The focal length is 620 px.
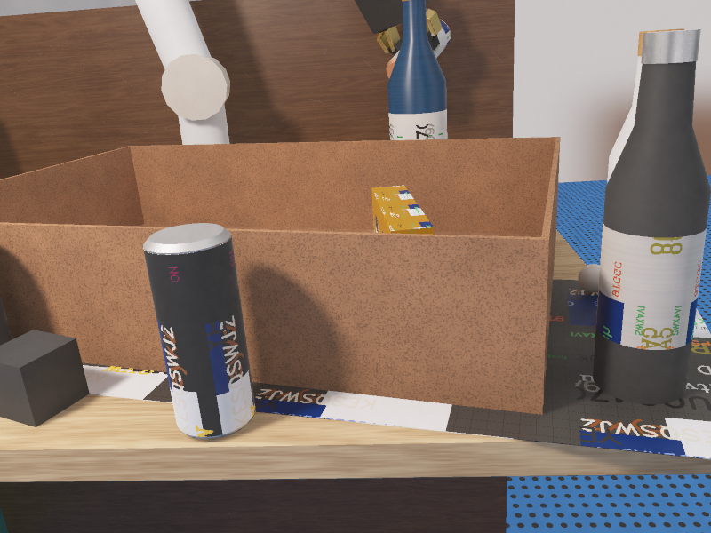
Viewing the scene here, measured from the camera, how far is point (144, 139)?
3.919 ft

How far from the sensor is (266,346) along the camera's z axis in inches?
18.04

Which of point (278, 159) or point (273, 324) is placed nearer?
point (273, 324)

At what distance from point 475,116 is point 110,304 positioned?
82.6 cm

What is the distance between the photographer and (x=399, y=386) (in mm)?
434

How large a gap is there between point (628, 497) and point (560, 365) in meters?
1.37

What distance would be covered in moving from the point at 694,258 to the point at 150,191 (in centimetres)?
75.1

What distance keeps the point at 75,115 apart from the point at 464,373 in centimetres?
104.7

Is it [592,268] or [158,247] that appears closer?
[158,247]

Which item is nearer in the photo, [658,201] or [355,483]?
[658,201]

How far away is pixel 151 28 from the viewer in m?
0.92

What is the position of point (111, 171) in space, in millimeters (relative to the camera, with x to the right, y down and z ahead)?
(-342, -133, 871)

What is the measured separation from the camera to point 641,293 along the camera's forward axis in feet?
1.27

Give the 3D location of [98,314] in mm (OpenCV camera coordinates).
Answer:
(-207, 39, 500)

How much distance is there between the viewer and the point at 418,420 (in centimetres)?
41.1

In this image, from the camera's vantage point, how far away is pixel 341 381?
44.8 centimetres

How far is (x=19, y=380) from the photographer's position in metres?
0.42
